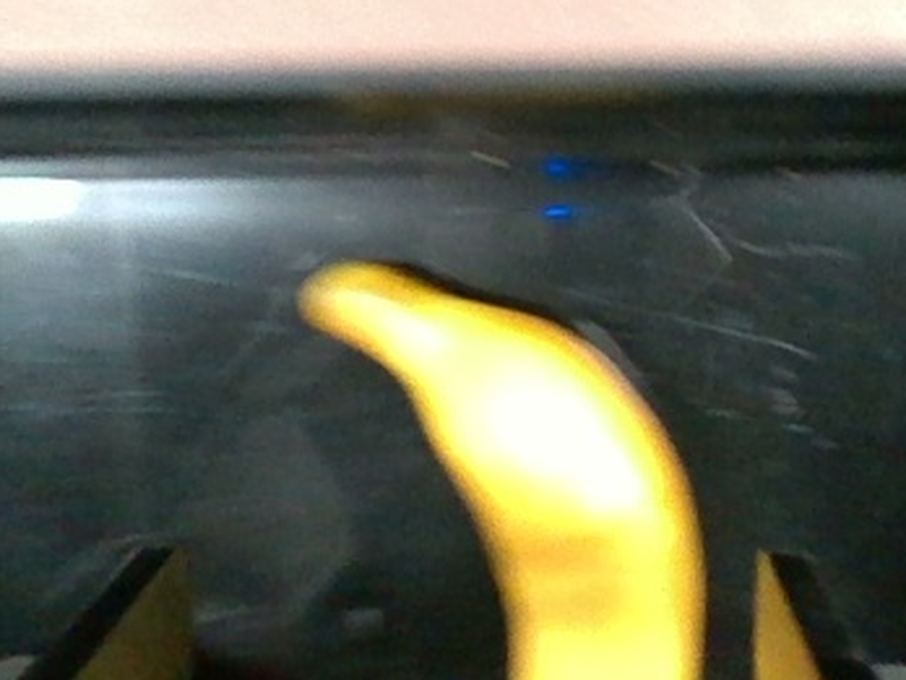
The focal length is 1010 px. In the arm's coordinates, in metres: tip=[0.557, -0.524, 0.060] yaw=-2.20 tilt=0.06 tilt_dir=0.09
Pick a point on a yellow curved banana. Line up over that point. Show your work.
Yellow curved banana: at (561, 462)
Spot straight below the gripper: (492, 535)
Error right in the image ≈ 0.013 m
Error up in the image ≈ 0.014 m
Image right, in the arm's axes = (cos(yaw), sin(yaw)) = (cos(-2.20), sin(-2.20)) = (-0.589, -0.808)
Image up, in the arm's axes = (-sin(yaw), cos(yaw)) = (0.808, -0.589)
Move = error right × image right + error up × image up = 0.013 × (-0.589, -0.808) + 0.014 × (0.808, -0.589) = (0.004, -0.019) m
Target = tip + move = (0.557, -0.524) + (0.004, -0.019) = (0.561, -0.543) m
Distance to move = √(0.004² + (-0.019)²) = 0.019 m
Already lined up (within 0.02 m)? 0.019 < 0.02, so yes
